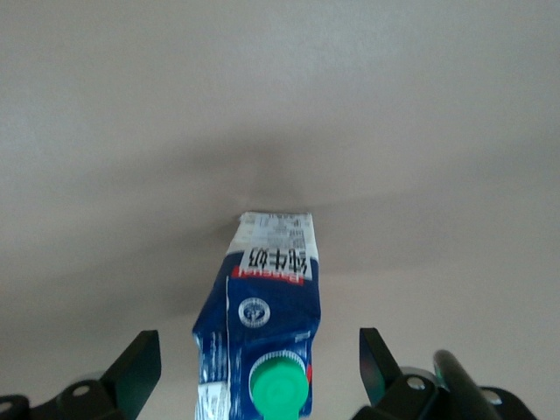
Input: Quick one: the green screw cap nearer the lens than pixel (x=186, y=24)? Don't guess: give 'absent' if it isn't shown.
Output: yes
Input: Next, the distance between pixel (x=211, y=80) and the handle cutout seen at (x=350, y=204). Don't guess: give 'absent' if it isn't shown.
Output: absent
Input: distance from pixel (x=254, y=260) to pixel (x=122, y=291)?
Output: Straight line: 234 mm.
